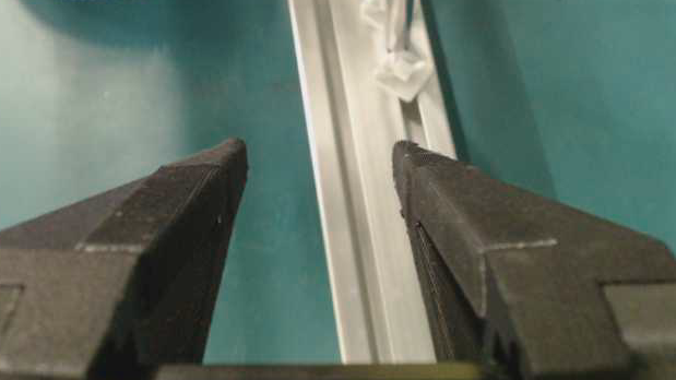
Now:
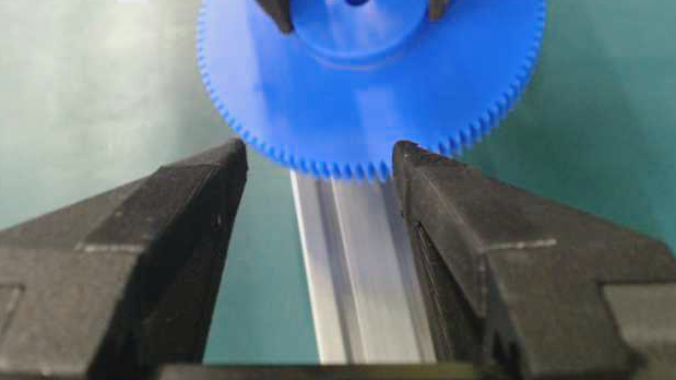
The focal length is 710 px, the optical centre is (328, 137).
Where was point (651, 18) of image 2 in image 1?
out of view
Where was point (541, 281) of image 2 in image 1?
on the gripper
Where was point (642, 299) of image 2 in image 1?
on the gripper
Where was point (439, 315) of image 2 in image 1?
on the gripper
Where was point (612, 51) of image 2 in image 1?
out of view
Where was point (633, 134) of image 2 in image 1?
out of view
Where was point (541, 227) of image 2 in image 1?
on the gripper
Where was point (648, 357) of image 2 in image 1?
on the gripper
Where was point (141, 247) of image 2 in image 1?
on the gripper
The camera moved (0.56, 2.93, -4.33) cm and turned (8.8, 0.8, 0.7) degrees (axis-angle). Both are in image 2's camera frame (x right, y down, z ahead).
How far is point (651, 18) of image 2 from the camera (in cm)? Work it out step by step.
In image 1: out of view, so can't triangulate
Depth ~ 41.2 cm
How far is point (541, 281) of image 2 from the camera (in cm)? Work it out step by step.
In image 1: it moves with the camera, so can't triangulate
Depth ~ 8.2 cm
